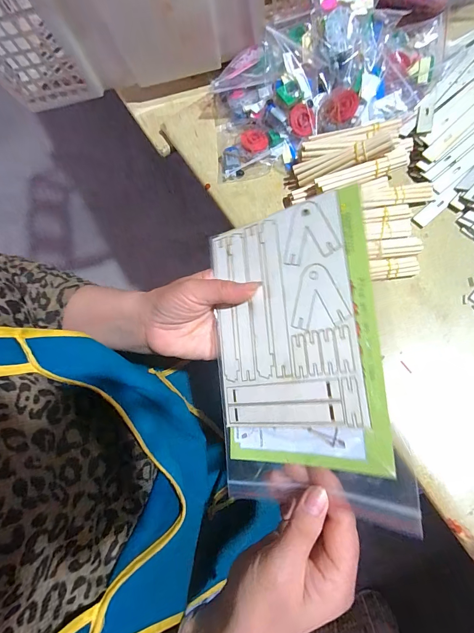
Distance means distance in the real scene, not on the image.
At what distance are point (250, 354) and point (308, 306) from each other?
0.069 m

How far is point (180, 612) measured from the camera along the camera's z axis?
267mm

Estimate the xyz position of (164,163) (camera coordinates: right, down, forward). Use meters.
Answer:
(-0.276, -0.599, 1.282)

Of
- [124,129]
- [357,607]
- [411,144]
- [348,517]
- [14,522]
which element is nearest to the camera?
[14,522]

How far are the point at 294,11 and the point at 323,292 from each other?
0.377m

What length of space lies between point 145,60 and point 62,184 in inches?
47.85

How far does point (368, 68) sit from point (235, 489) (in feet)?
1.535

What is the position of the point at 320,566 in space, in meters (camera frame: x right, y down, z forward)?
(0.058, 0.171, 0.210)

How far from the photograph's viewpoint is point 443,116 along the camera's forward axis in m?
0.341

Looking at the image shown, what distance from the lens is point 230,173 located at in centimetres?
38.6

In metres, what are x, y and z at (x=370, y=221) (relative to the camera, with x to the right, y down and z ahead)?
(0.143, -0.100, 0.329)

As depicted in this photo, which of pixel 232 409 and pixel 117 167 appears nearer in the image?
pixel 232 409

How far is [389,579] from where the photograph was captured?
31.86 inches

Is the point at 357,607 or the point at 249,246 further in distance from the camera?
the point at 357,607

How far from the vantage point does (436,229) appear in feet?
1.096

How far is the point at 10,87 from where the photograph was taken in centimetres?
42.7

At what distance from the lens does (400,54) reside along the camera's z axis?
35.7cm

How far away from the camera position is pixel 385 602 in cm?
76.3

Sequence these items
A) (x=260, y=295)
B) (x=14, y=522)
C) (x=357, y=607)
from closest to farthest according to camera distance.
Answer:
(x=14, y=522) < (x=260, y=295) < (x=357, y=607)

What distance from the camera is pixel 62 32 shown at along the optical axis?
368 mm

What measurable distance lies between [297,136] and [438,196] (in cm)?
17.7

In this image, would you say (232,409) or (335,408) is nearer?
(335,408)
